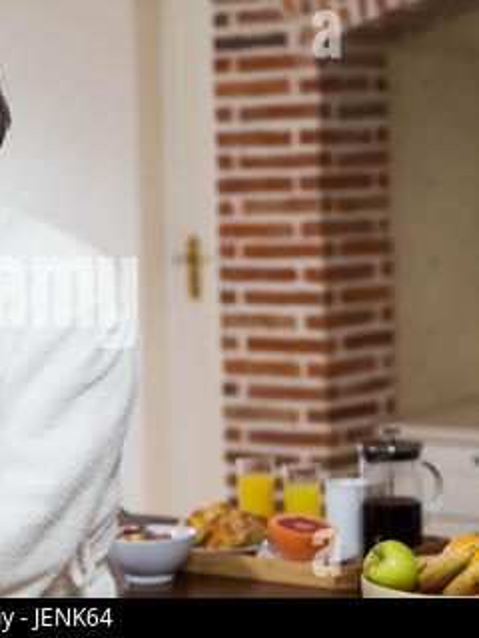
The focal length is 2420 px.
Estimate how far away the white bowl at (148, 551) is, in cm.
440.1
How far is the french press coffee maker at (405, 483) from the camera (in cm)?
437.9
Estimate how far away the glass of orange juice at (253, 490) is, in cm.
475.3
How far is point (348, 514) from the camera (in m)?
4.400
